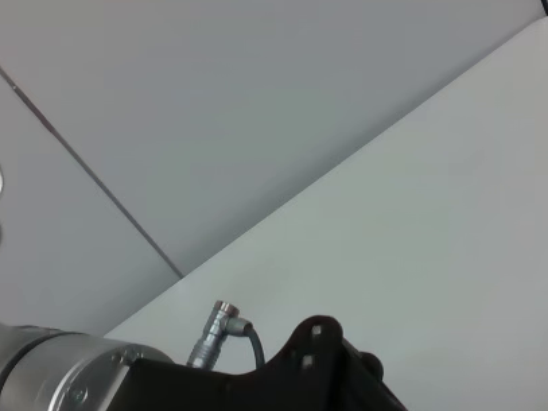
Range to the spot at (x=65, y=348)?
About 28.3 cm.

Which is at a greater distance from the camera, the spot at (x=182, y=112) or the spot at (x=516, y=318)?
The spot at (x=182, y=112).

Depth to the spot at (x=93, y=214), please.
About 68.4 cm.

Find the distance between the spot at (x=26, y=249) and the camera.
About 68.0 cm.

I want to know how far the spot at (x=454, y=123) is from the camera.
About 68.7 cm.

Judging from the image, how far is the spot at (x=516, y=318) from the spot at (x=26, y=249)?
About 39.9 cm.

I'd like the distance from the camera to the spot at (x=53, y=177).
About 65.8 cm.

